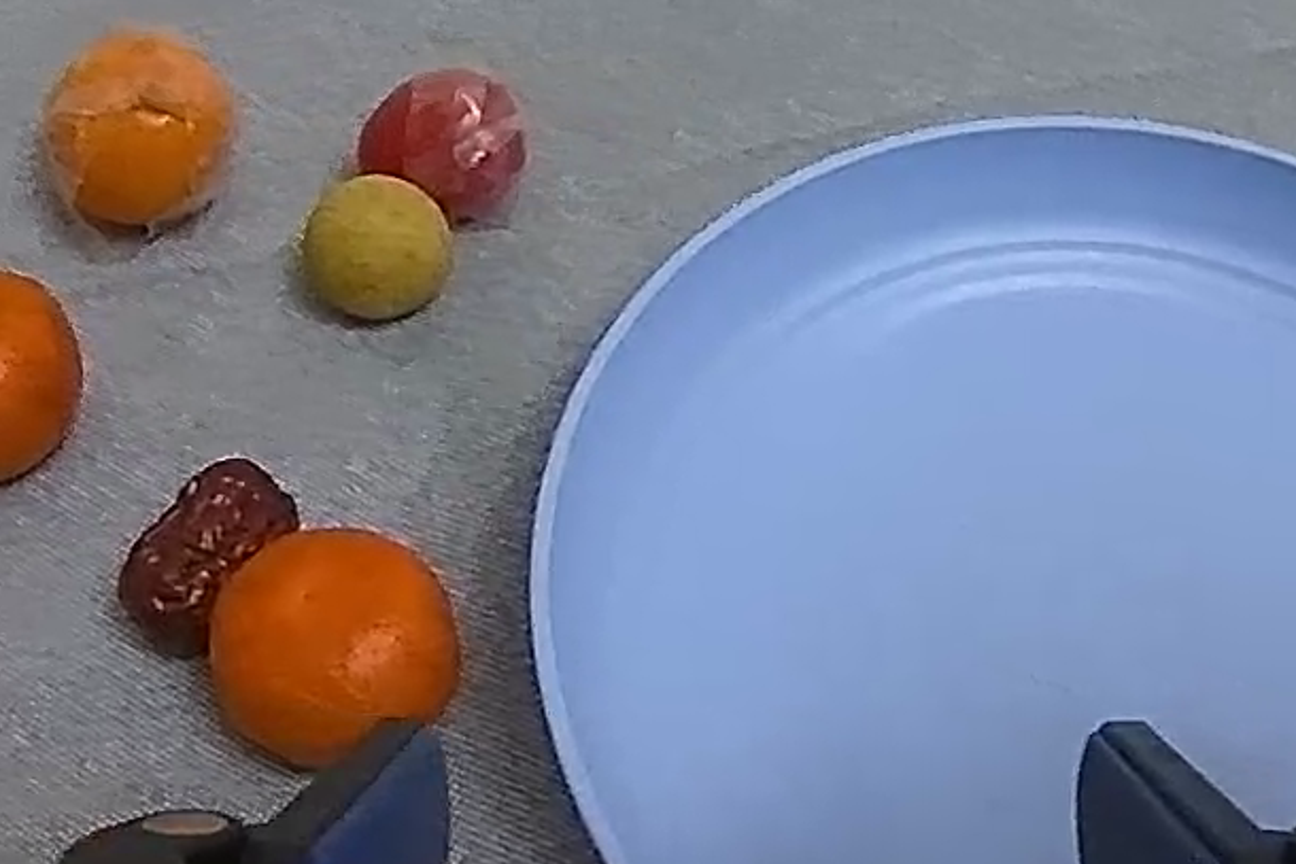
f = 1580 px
If a hand at the photo's centre reaches for the yellow-green fruit at pixel 377,249, does it go left or right?
a: right b: left
Answer: b: left
Which way should the orange at pixel 330,633 slide to reach the nearer side edge of the photo, right or left?
a: right b: left
Answer: b: left
Which way should the yellow-green fruit at pixel 377,249 slide to get farther from the centre of the photo, left or right?
a: left b: right
Answer: a: left
